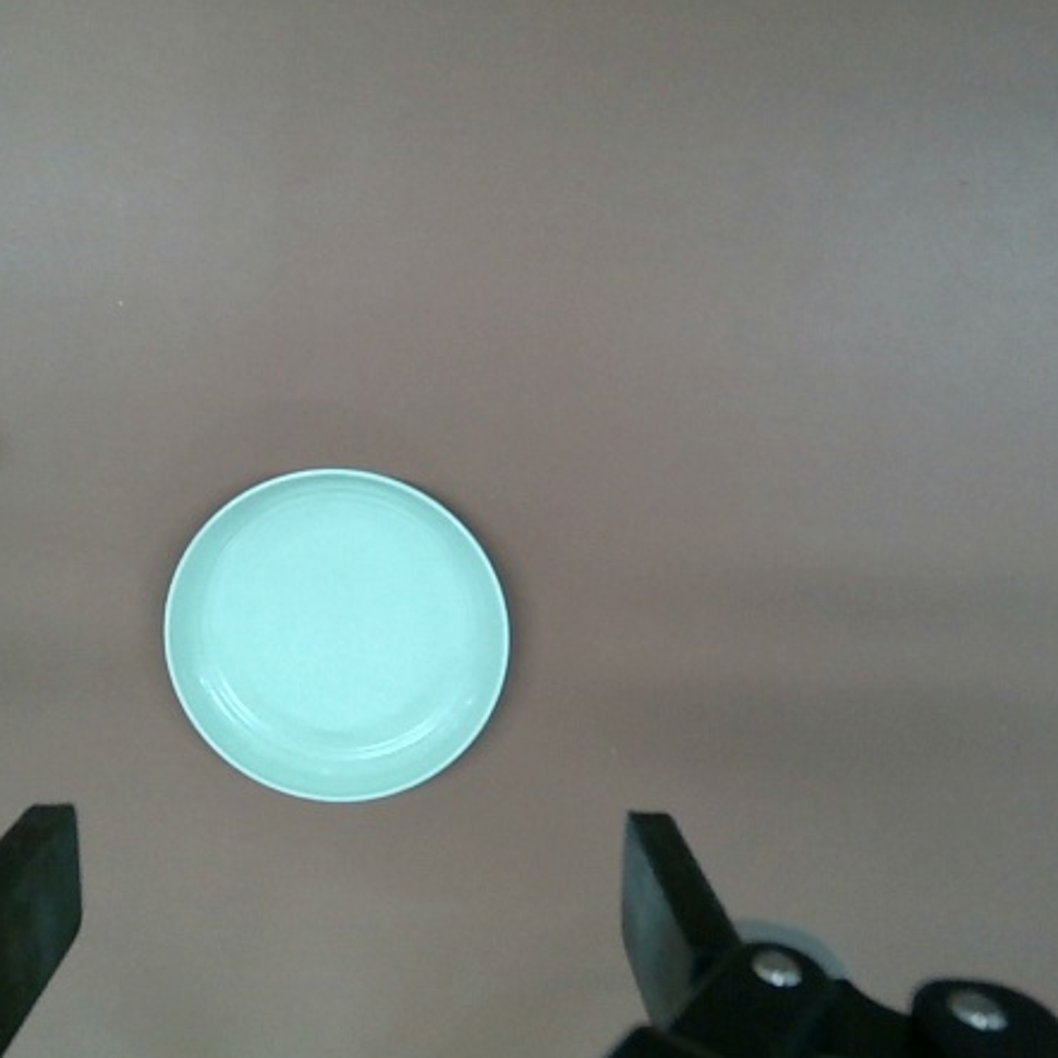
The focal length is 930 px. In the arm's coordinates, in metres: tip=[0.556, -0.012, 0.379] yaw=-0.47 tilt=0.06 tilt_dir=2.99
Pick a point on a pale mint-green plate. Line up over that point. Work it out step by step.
Pale mint-green plate: pixel (336, 623)
Going straight down, the gripper lands at: (429, 513)
Gap right in the image ≈ -0.057 m
Gap up in the image ≈ -0.069 m
Image right, in the arm's axes = (cos(yaw), sin(yaw)) = (cos(-0.47), sin(-0.47)) = (0.892, -0.453)
Image up, in the arm's axes = (-sin(yaw), cos(yaw)) = (0.453, 0.892)
Move = gap right × image right + gap up × image up = -0.057 × (0.892, -0.453) + (-0.069) × (0.453, 0.892) = (-0.082, -0.036) m
Target = tip + move = (0.556, -0.012) + (-0.082, -0.036) = (0.474, -0.048) m
Distance to move = √((-0.082)² + (-0.036)²) = 0.090 m
Lined up before moving (within 0.02 m)? 0.090 ≥ 0.02, so no
